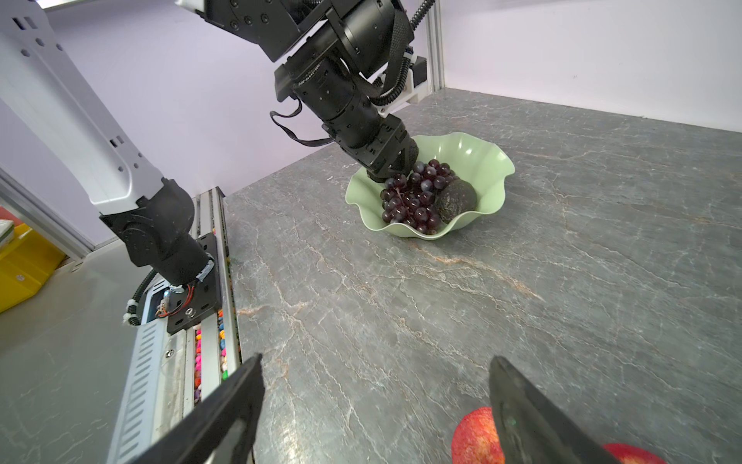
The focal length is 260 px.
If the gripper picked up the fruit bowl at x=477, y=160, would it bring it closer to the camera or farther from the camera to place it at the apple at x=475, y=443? closer
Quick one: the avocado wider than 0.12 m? no
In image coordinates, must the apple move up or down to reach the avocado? up
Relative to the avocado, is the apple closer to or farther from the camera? closer
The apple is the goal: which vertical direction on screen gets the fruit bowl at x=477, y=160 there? down
